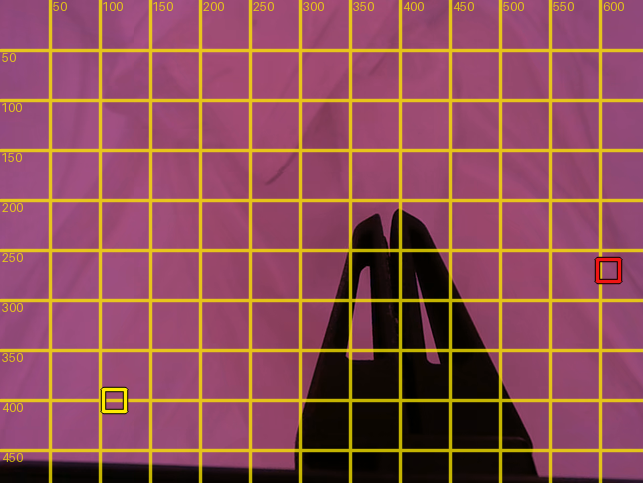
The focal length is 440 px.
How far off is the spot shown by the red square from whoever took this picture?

23.6 cm

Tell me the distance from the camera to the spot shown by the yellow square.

32.0 cm

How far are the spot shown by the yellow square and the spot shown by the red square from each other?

33.6 cm

